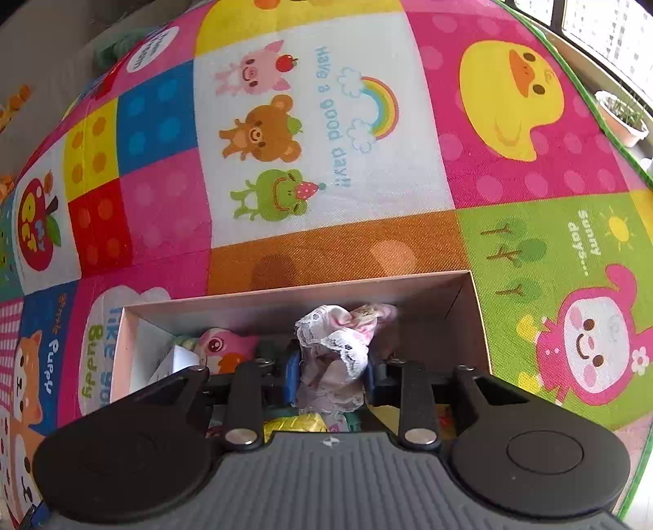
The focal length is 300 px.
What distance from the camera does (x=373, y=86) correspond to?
0.210m

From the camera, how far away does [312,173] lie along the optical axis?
0.770 ft

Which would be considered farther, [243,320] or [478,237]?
[478,237]

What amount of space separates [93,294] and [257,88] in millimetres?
268

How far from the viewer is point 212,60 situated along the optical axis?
213mm

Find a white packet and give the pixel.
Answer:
[175, 363]

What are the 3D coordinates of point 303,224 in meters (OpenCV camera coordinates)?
(-0.022, -0.040, 0.236)

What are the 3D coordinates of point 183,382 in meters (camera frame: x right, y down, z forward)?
(-0.044, 0.032, 0.079)

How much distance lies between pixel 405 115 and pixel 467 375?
208 mm

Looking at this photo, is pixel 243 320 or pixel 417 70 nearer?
pixel 243 320

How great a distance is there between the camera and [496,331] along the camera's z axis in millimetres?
178

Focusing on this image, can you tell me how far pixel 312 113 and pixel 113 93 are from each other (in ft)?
0.785

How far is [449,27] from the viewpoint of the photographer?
18.8 centimetres

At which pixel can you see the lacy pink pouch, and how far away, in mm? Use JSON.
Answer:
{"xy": [332, 354], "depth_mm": 115}

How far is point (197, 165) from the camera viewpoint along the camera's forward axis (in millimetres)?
236

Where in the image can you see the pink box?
(465, 301)

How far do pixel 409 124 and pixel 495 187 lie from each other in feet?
0.283

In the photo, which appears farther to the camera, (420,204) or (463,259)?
(420,204)

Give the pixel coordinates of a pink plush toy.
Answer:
[226, 346]

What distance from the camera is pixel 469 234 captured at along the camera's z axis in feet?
0.682

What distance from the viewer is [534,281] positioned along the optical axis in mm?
184
